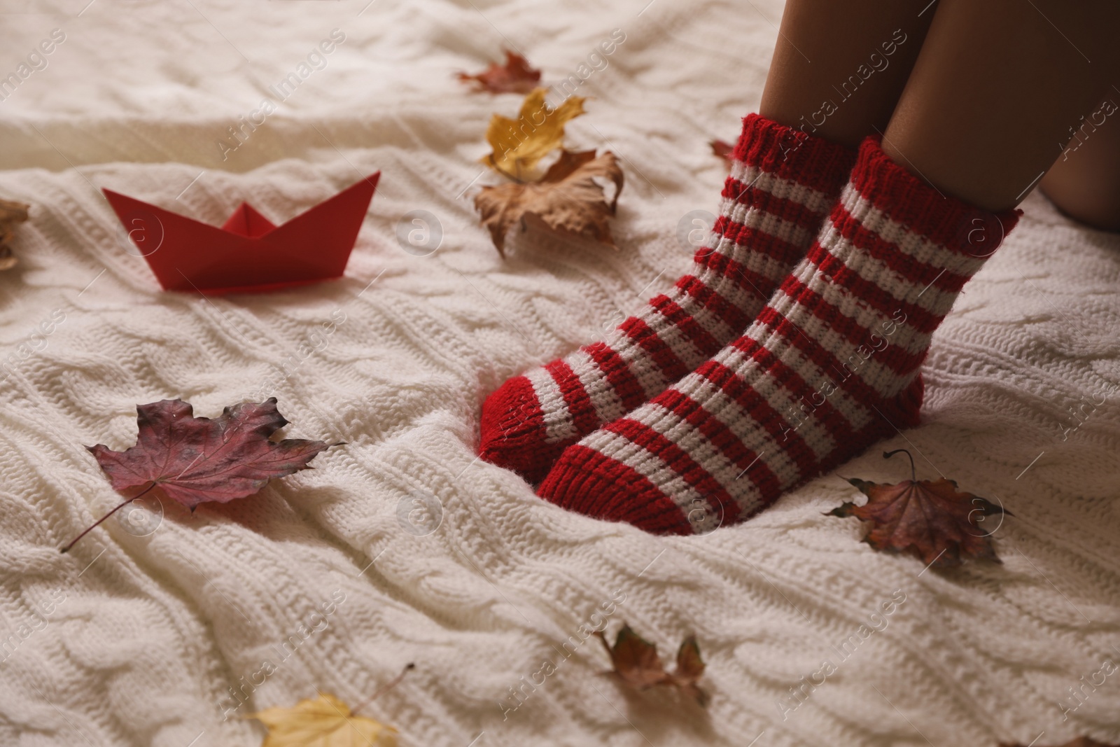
Can you estimate how far the red paper boat near (246, 243) is from the knitted sock near (794, 366)? A rough figure will do.
A straight line from the knitted sock near (794, 366) to the red paper boat near (246, 243) would be 0.35 meters long.
What's the distance between the brown dry leaf near (924, 519) and the sock cuff near (927, 205)? A rough figure will do.
The estimated distance from the sock cuff near (927, 205) to the brown dry leaf near (924, 519) is 0.16 meters.
how far away is the curled dry leaf near (201, 454) from the camera in this shot
A rough figure will do.
The depth at the curled dry leaf near (201, 454) is 0.66 meters.
The red paper boat near (246, 243) and the brown dry leaf near (924, 519): which one is nearer to the camera?
Out of the red paper boat near (246, 243) and the brown dry leaf near (924, 519), closest to the camera is the brown dry leaf.
Need depth of the sock cuff near (927, 205) from the camera. A rough figure will do.
From the look of it, the sock cuff near (927, 205) is 0.62 meters from the camera.
is the camera less than 0.4 meters away from the knitted sock near (794, 366)
(yes/no)
no
camera to the surface at (22, 570) distance pls
A rough figure will do.
From the viewpoint of this photo, the surface at (22, 570) is 0.62 meters away.
